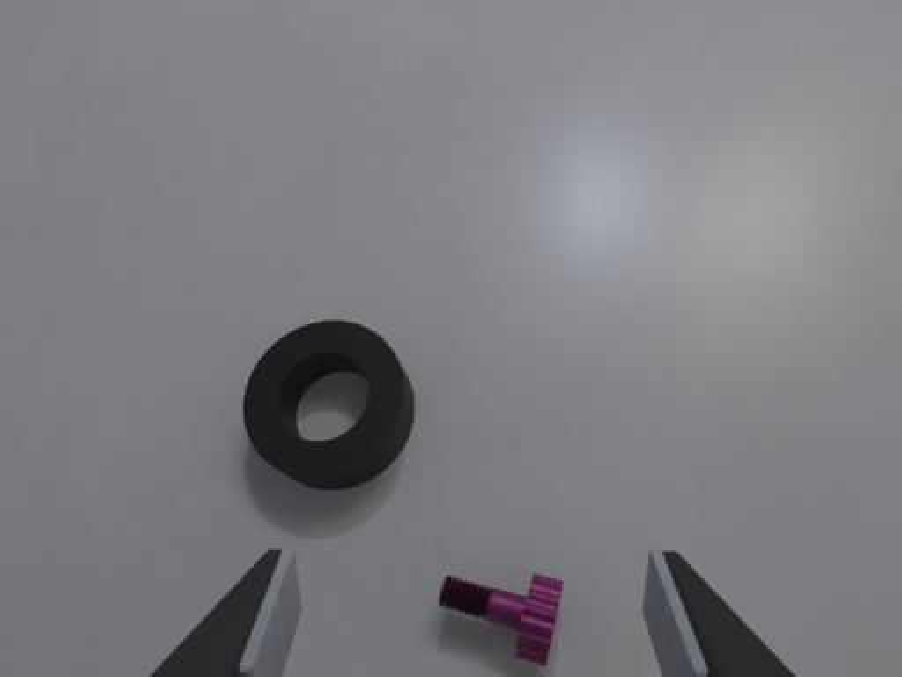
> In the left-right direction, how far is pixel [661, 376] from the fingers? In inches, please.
2.6 in right.
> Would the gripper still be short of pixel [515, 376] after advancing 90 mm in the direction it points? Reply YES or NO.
YES.
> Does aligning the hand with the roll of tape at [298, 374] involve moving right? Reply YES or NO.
NO.
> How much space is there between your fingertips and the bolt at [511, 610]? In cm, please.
7.5 cm.
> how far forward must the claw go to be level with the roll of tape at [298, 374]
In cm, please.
11.5 cm.
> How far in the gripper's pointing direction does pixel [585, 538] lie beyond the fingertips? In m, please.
0.075 m.
